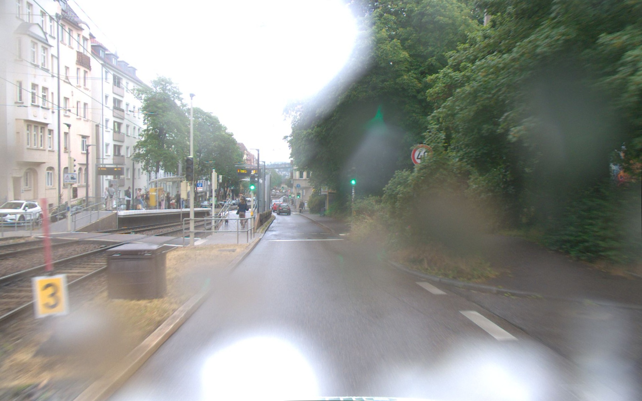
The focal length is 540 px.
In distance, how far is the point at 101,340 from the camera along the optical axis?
6.07m

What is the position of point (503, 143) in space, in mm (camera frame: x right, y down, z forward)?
(4087, -1184, 12457)

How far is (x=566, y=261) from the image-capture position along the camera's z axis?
10.7 meters

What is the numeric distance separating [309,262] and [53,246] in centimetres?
1295

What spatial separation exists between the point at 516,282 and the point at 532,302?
117cm

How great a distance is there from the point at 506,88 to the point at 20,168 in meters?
44.4

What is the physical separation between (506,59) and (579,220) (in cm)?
366

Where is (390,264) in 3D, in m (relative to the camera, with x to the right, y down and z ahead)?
(1.67, 1.68, 14.17)

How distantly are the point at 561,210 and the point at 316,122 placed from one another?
20736 millimetres

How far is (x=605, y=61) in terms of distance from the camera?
8304 mm

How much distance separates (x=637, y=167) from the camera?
9.69 m

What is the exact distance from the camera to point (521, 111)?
911 centimetres

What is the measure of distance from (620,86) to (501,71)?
2.01 meters

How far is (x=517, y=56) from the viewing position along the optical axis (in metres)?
8.58

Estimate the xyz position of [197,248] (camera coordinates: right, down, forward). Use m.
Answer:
(-4.50, 1.71, 18.80)

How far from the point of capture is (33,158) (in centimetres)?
4517

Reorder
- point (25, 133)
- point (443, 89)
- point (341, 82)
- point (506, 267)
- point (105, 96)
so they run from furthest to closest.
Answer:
point (105, 96) → point (25, 133) → point (341, 82) → point (443, 89) → point (506, 267)

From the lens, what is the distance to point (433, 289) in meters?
10.2

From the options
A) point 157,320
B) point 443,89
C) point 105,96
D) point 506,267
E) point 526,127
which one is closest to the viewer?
point 157,320

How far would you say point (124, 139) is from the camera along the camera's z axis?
2778 inches

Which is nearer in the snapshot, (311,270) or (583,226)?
(583,226)

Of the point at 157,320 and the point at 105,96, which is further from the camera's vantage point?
the point at 105,96
